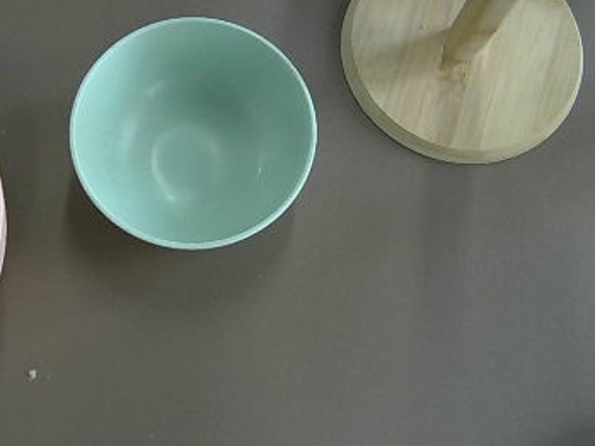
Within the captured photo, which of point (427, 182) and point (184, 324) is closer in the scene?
point (184, 324)

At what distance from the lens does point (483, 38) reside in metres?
0.466

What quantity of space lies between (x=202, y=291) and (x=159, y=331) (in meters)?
0.033

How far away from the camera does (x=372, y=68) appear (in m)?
0.490

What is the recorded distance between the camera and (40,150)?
0.470m

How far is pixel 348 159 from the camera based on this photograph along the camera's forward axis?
487 mm

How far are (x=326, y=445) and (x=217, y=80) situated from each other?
0.215 meters

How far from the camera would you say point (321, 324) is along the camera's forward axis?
0.463m

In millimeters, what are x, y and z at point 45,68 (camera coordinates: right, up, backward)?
(-160, 98, -482)

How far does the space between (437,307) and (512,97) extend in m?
0.137

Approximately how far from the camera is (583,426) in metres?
0.465

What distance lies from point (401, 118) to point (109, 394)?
23.6 cm

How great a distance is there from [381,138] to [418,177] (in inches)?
1.30

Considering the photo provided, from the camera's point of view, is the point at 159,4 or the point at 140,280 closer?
the point at 140,280

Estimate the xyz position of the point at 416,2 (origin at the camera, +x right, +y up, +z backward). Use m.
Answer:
(0.076, 0.141, -0.503)

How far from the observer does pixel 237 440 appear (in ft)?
1.454

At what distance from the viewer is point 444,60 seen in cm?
49.5

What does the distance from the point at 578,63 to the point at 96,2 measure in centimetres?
30.8

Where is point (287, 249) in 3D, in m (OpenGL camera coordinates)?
(-0.006, -0.015, -0.471)

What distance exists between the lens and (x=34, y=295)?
449 millimetres
